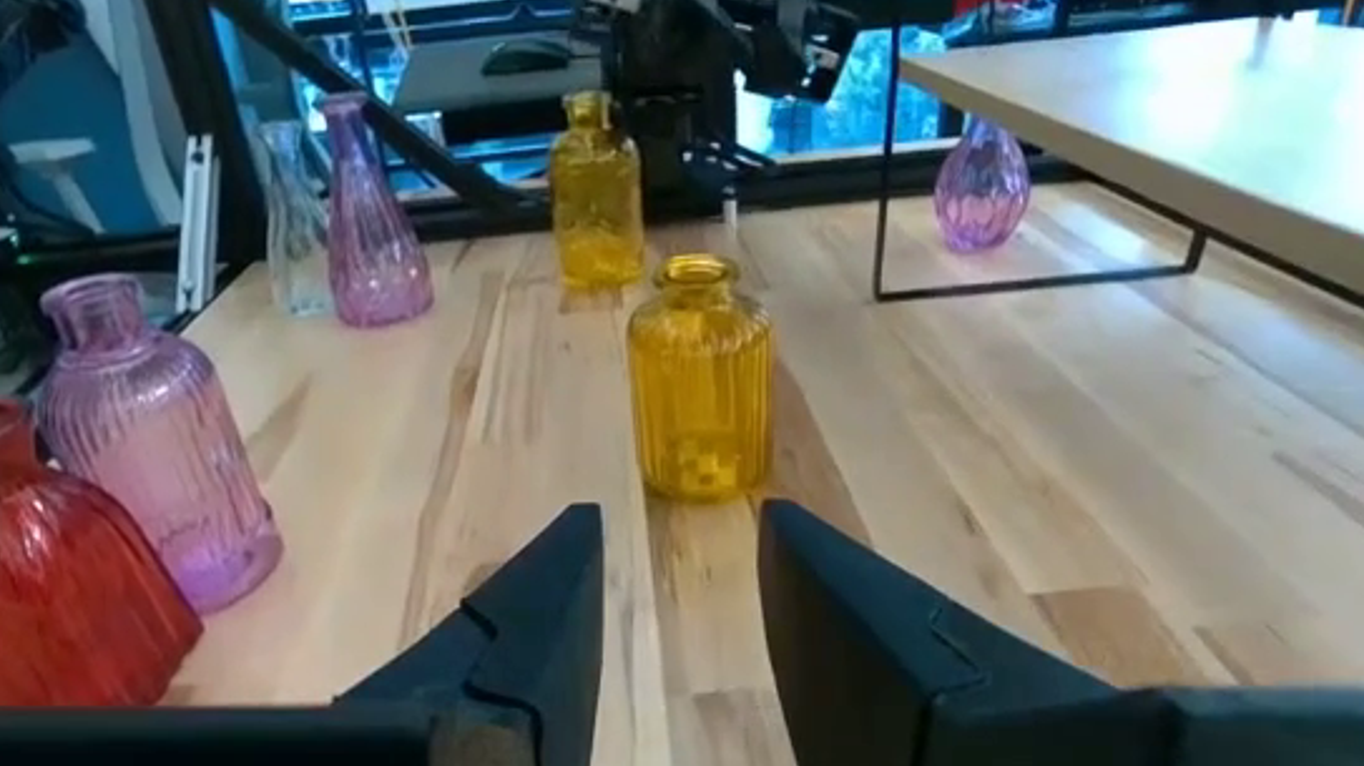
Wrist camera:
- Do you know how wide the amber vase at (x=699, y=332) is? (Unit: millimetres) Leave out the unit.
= 56
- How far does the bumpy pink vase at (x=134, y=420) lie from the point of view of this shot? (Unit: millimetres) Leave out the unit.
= 286
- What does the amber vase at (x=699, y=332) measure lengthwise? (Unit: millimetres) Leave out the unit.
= 102
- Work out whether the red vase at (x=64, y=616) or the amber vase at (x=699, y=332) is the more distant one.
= amber vase
